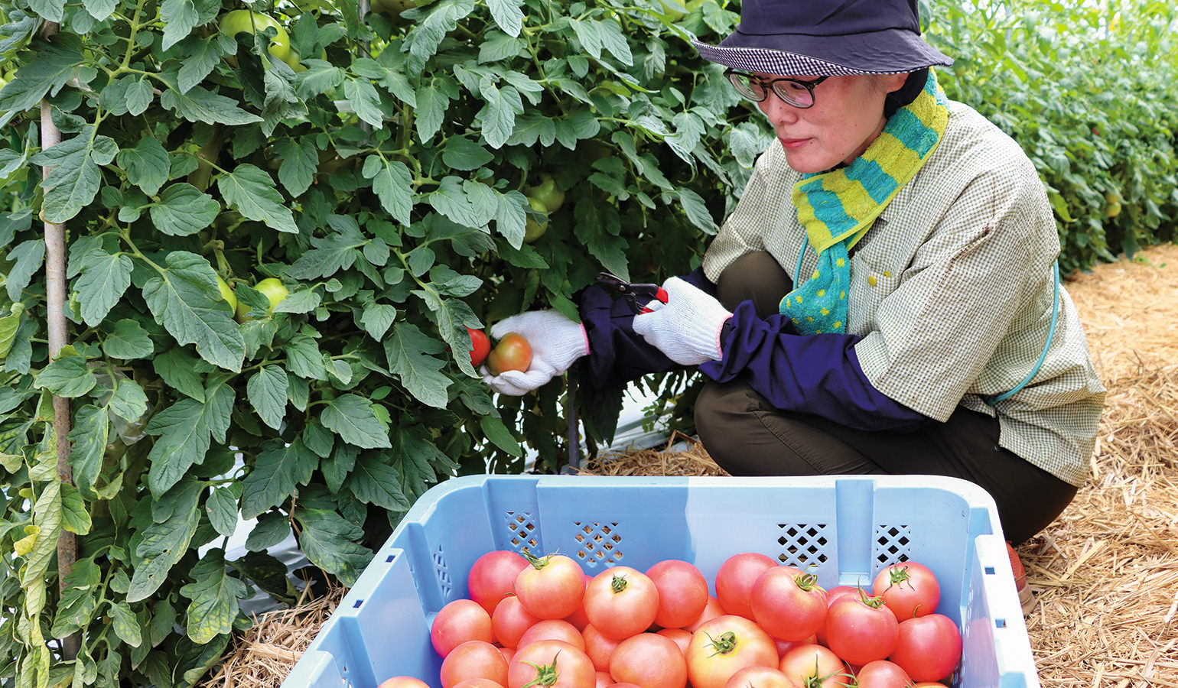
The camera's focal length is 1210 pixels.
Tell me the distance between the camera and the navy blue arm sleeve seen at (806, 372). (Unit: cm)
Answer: 153
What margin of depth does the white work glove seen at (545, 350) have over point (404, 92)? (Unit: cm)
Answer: 26
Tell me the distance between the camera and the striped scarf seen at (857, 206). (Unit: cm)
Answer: 155
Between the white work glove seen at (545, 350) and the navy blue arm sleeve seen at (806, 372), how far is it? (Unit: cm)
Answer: 35
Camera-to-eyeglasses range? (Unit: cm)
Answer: 146
